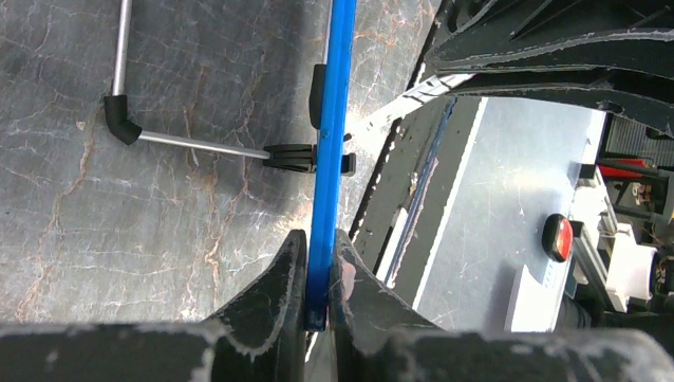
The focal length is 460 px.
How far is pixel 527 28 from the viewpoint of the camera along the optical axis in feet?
0.653

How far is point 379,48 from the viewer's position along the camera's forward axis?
1.240 ft

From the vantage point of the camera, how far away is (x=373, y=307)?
0.086 meters

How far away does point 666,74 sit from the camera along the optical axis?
16.6 centimetres

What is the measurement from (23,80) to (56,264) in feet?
0.279

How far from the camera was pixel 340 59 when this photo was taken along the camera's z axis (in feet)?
0.355

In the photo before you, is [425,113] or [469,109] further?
[469,109]

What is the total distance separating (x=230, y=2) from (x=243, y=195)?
0.117 metres

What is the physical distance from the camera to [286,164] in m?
0.307

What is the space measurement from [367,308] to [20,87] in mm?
194

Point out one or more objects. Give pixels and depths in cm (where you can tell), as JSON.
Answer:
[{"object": "whiteboard", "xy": [334, 86], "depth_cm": 10.9}, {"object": "wire prop leg", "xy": [185, 144]}]

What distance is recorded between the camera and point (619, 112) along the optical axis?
0.198 meters

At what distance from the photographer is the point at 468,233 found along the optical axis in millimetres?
522

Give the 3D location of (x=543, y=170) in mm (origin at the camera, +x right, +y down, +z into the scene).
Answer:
(306, -30, 687)

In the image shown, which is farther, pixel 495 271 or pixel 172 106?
pixel 495 271

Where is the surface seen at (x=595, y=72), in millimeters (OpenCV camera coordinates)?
(107, -49, 191)

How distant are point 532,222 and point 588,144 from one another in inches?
11.68

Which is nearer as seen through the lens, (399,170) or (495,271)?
(399,170)
